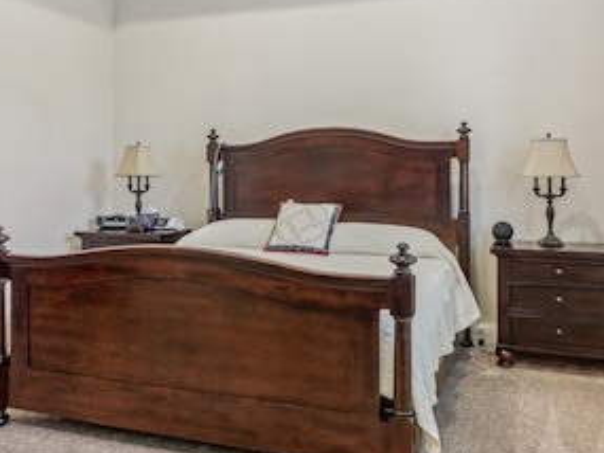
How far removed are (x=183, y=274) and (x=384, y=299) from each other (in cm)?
83

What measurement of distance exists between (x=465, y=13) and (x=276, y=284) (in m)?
2.76

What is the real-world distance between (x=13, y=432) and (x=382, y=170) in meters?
2.64

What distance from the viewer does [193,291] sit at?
2.51m

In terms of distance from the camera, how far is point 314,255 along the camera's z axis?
3730mm

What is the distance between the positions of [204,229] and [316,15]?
1795mm

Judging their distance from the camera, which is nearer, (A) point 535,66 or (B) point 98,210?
(A) point 535,66

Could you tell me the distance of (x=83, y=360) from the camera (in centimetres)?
270

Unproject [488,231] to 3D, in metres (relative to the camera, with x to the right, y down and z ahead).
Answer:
(1.25, 0.03, 4.20)

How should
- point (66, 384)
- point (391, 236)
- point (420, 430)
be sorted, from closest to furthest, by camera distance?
1. point (420, 430)
2. point (66, 384)
3. point (391, 236)

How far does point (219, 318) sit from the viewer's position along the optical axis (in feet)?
8.07

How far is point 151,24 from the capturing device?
200 inches

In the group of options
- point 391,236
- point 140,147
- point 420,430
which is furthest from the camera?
point 140,147

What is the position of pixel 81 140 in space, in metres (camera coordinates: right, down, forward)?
(-1.75, -0.69, 4.94)

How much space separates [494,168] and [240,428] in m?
2.59

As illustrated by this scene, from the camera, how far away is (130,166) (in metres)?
4.65

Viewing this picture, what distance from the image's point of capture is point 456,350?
3931mm

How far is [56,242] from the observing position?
4.75m

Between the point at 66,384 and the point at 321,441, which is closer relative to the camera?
the point at 321,441

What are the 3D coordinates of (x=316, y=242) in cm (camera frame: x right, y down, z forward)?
(9, 9, 380)

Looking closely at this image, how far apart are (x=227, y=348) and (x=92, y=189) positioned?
3.10 meters

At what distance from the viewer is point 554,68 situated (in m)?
4.01
